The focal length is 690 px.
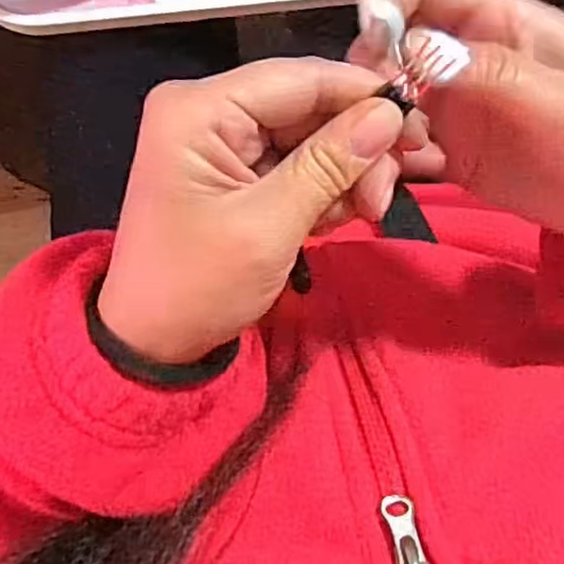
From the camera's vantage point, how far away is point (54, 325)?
0.236 m

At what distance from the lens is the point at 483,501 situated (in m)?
0.234

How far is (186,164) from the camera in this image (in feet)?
0.652

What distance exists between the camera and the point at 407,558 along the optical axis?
0.229 m

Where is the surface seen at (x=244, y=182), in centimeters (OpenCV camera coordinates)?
(-1.1, -3.1, 20.9)

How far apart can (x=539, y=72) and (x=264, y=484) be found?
16.6 centimetres

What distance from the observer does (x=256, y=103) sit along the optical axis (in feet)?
0.649

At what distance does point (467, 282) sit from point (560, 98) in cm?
16.3

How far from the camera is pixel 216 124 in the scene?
0.196 m

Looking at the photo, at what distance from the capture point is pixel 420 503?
24.0cm

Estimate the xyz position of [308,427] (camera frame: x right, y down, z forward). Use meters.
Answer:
(0.011, 0.052, 0.268)

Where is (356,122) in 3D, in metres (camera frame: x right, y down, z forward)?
(0.023, -0.050, 0.206)

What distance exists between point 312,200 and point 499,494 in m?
0.116

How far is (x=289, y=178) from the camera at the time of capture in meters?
0.206

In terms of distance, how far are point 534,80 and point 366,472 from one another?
0.476 ft

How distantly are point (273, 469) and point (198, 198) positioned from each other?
10.4cm

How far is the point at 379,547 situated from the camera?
231mm
